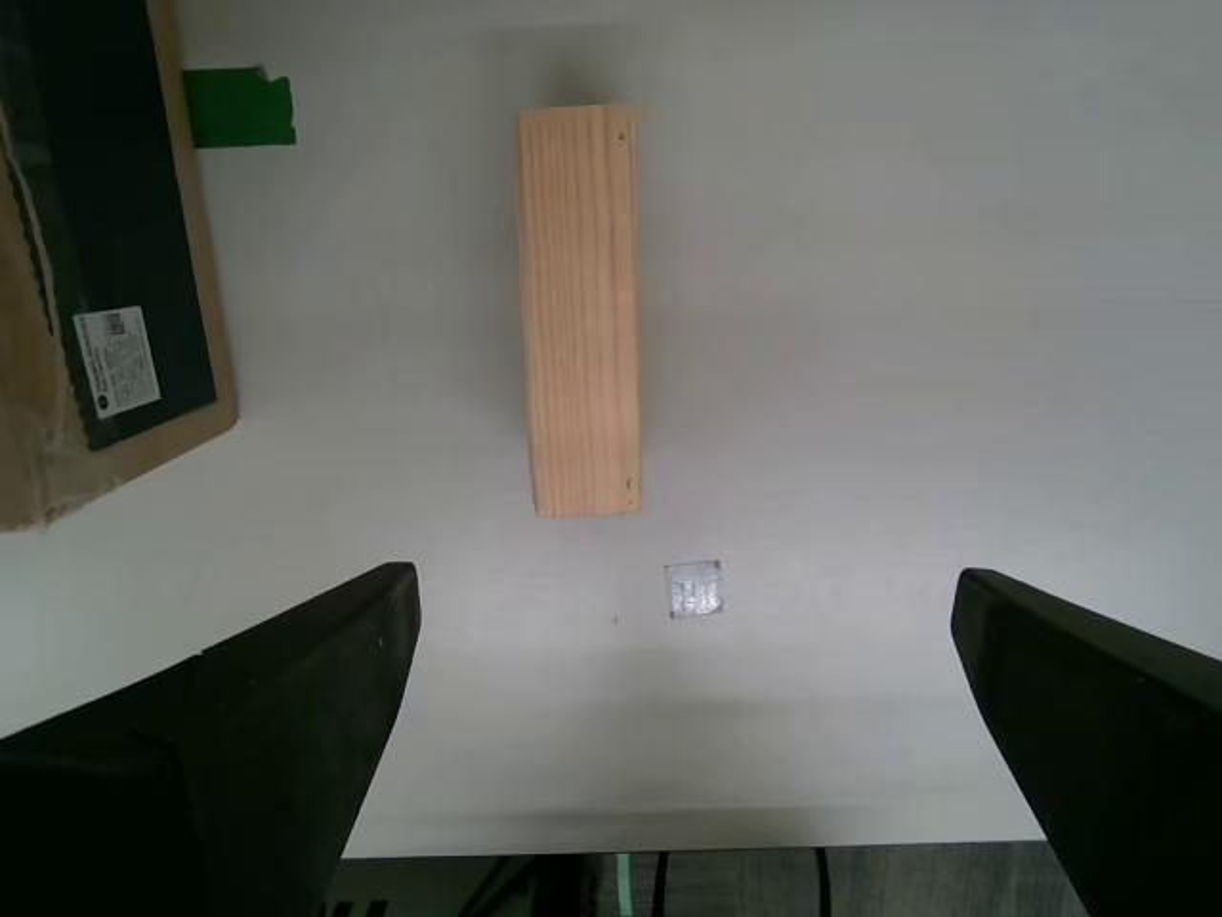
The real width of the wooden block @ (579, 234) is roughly three centimetres.
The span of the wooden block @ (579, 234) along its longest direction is twelve centimetres.
